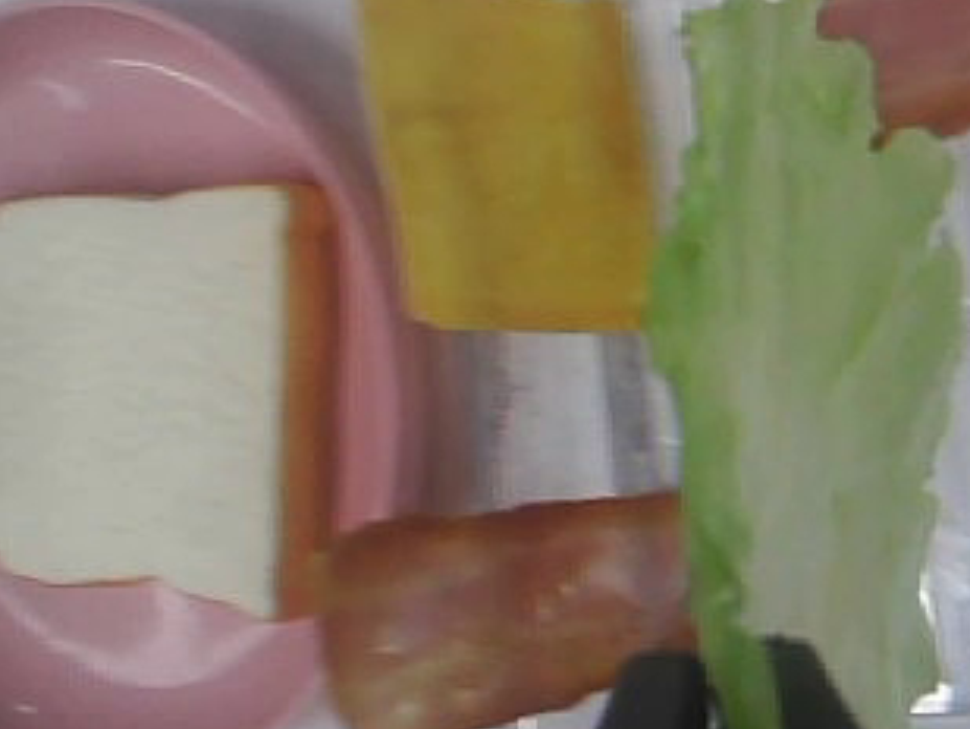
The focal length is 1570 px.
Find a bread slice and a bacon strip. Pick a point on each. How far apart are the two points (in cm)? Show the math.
Bread slice: pixel (108, 356), depth ≈ 39.3 cm
Bacon strip: pixel (463, 623), depth ≈ 30.8 cm
Difference in the image plane ≈ 11.3 cm
Depth difference = 39.3 − 30.8 = 8.5 cm
Total distance = √(difference in the image plane² + depth difference²) = √(11.3² + 8.5²) = 14.1 cm
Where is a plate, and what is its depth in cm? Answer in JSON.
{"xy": [80, 696], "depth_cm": 41.6}
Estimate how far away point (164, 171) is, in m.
0.417
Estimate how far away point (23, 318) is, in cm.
40.6
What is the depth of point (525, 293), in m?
0.341
